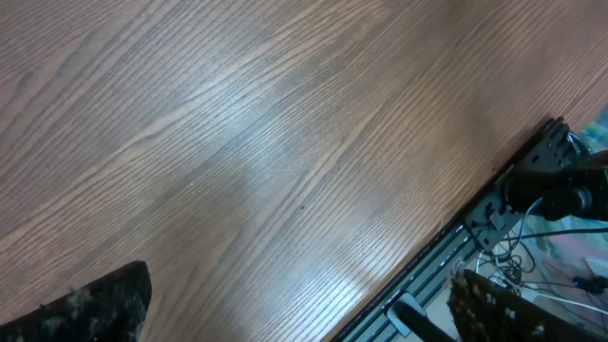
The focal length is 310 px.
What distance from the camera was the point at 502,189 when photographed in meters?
0.454

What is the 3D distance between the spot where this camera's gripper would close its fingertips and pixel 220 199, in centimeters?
30.9

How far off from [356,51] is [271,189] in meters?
0.222

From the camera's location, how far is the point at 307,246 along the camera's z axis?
41.6 centimetres

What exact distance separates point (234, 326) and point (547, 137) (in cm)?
54.4

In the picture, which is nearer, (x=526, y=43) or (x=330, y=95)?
(x=330, y=95)

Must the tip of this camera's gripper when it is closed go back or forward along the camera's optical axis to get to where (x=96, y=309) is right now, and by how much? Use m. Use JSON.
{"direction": "back", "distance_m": 0.025}

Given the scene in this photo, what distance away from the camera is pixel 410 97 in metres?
0.447

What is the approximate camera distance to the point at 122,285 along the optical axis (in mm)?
80

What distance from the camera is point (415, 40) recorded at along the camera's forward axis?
1.464ft

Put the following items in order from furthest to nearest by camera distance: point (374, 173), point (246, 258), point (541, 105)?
point (541, 105) > point (374, 173) > point (246, 258)

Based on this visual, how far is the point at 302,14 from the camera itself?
1.328ft

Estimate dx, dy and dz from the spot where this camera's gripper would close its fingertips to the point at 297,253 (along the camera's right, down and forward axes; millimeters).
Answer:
(-9, 75, 317)

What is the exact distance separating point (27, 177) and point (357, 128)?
1.294ft

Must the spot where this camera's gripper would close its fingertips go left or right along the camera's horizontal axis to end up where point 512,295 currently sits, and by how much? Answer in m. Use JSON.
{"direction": "right", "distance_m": 0.051}

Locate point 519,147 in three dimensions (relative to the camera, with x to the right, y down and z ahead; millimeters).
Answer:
(349, -39, 499)

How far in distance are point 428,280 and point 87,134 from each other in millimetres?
478

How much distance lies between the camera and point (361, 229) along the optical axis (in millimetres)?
435

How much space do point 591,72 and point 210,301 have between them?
0.716 m

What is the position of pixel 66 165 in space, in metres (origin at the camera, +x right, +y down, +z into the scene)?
(-0.268, -0.006, 0.344)

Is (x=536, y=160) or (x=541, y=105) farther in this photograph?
(x=541, y=105)

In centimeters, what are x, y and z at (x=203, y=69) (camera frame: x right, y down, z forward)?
(-12.4, -12.4, 37.7)

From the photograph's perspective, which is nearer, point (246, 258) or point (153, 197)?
point (153, 197)

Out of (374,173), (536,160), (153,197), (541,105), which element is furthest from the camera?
(541,105)

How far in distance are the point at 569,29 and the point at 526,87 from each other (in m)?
0.134

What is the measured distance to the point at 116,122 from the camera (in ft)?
1.164

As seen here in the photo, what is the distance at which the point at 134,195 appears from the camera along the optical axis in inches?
14.24
